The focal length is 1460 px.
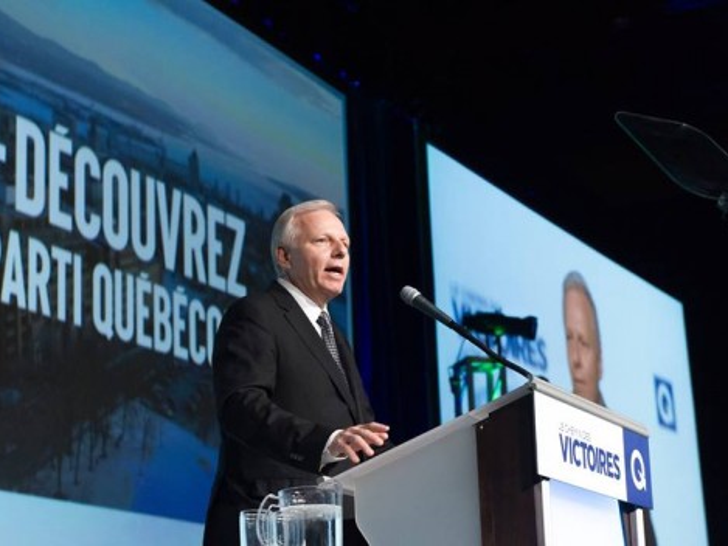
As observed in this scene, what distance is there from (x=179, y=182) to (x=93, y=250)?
46 centimetres

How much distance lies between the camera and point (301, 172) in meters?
4.82

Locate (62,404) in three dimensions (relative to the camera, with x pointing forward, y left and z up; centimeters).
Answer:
(363, 75, -33)

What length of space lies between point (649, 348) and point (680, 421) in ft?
1.44

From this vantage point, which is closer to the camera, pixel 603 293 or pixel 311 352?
pixel 311 352

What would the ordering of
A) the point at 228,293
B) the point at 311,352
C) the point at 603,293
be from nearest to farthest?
the point at 311,352 < the point at 228,293 < the point at 603,293

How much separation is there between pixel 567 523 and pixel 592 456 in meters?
0.14

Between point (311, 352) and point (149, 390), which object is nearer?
point (311, 352)

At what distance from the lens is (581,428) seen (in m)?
2.38

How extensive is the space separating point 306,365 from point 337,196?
2.36m

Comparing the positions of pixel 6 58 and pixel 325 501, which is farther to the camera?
pixel 6 58

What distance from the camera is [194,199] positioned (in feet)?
13.8

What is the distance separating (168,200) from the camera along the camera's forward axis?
13.5 ft

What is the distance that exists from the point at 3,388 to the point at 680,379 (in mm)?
4551

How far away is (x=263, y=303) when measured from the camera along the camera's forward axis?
9.02 feet

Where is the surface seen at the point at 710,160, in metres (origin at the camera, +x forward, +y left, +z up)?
(2.88, -0.68, 0.22)

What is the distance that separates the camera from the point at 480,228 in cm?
579

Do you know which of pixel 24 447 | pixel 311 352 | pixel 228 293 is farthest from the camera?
pixel 228 293

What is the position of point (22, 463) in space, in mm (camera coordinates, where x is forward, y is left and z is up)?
(3458, 811, -452)

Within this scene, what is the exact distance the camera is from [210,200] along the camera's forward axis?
4292 millimetres

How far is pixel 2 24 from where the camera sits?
11.9 ft

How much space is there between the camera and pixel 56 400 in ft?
11.9

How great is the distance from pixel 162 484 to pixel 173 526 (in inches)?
4.8
